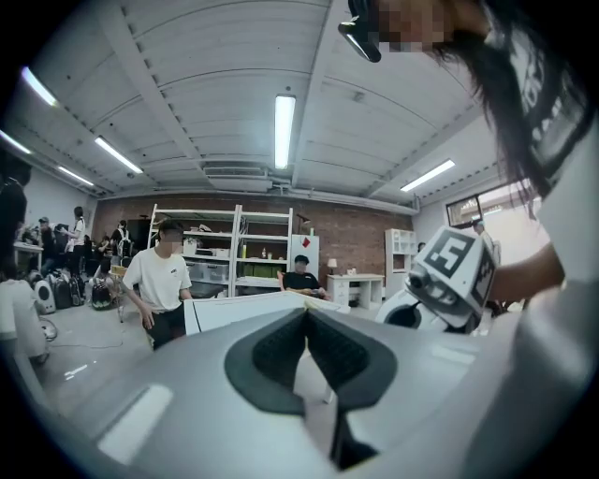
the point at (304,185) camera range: 3.48 meters.
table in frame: Y.
